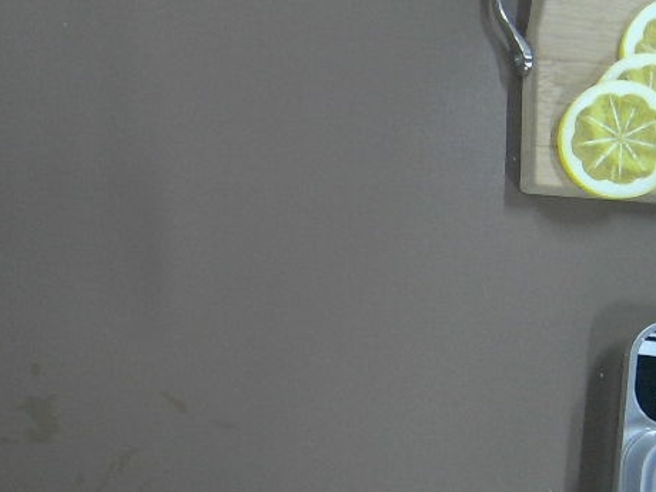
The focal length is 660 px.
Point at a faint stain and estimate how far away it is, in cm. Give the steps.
Position in the image: (37, 408)
Endpoints: (35, 397), (42, 442)
Size in the image = sqrt((42 - 35)**2 + (442 - 397)**2) = 46 px
Real size ~ 2.2 cm
Depth = focal length * real size / size in the image = 660 * 2.2 / 46 = 31.6 cm
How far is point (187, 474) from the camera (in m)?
0.327
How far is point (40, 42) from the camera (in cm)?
32.9
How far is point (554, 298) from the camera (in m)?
0.344
